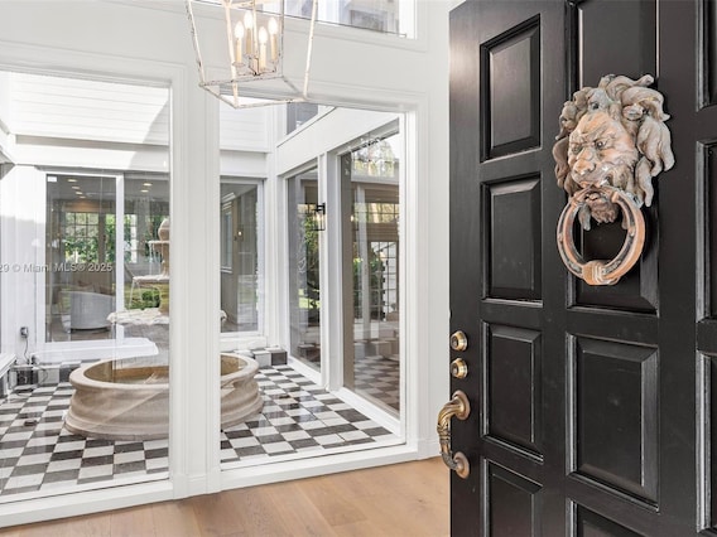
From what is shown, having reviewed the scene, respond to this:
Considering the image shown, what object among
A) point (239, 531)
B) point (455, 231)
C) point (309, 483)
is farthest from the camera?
point (309, 483)

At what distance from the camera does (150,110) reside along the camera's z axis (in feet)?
10.5

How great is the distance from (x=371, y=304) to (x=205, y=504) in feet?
6.16

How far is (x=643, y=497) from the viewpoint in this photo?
101 centimetres

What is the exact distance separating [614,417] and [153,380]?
282 cm

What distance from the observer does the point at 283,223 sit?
4.20 metres

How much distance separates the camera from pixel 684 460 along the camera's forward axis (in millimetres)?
935

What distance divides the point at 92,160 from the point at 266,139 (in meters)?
1.20

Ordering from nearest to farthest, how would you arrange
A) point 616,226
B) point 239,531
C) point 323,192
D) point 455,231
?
point 616,226, point 455,231, point 239,531, point 323,192

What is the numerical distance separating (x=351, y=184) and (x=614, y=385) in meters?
3.52

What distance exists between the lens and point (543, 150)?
3.94 feet

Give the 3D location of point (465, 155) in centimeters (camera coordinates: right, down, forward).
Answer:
(28, -30, 146)

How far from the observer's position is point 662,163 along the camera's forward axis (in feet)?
3.15

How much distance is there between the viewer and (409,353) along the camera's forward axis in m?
3.76

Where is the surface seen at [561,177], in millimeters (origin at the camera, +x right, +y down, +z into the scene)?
(407, -184, 1126)

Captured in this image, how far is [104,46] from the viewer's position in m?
2.94

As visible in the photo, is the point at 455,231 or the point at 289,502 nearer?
the point at 455,231

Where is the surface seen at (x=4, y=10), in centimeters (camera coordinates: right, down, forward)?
(-175, -127, 274)

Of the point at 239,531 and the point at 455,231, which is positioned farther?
the point at 239,531

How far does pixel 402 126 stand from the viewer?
3.80 m

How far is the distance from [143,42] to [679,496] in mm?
3131

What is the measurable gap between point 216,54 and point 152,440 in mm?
2255
